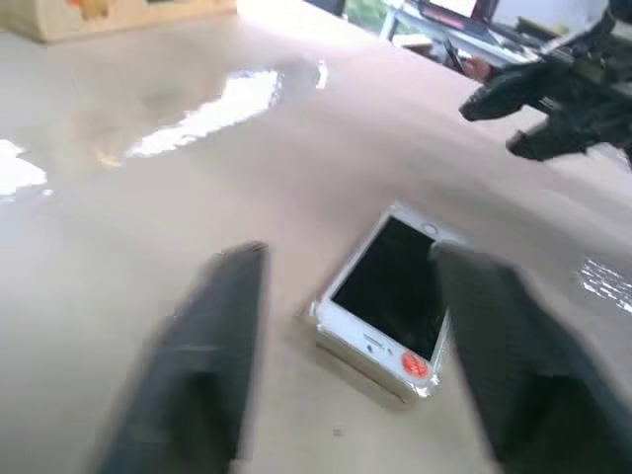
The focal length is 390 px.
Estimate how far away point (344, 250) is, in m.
0.203
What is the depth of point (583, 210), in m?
0.335
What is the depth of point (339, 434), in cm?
12.9
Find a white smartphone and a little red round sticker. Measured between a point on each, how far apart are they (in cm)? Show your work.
White smartphone: at (382, 318), depth: about 16.8 cm
Little red round sticker: at (416, 367), depth: about 15.5 cm
Difference in the image plane: about 2.0 cm
Depth difference = 16.8 - 15.5 = 1.3 cm
Straight-line distance = sqrt(difference in the image plane^2 + depth difference^2) = sqrt(2.0^2 + 1.3^2) = 2.4 cm
